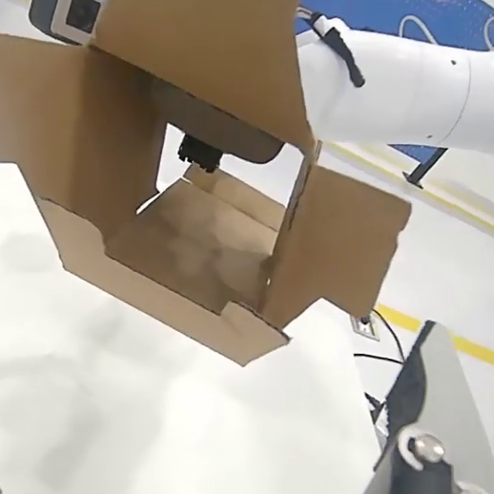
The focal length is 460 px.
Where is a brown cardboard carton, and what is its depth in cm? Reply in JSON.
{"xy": [194, 48], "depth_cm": 11.0}
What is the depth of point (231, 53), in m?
0.11
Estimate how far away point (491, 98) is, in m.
0.36
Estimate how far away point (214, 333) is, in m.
0.18
